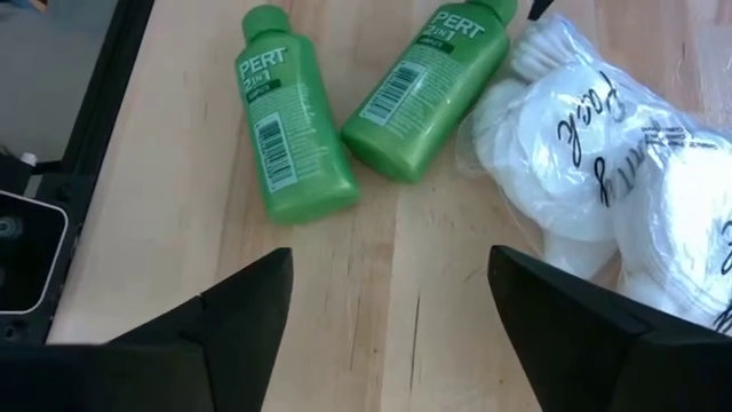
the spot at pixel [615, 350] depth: 2.4 inches
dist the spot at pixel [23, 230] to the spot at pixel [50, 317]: 1.6 inches
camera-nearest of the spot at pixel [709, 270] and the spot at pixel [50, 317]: the spot at pixel [709, 270]
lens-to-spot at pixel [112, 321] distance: 6.0 inches
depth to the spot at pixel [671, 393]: 2.0 inches
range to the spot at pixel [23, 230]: 5.5 inches
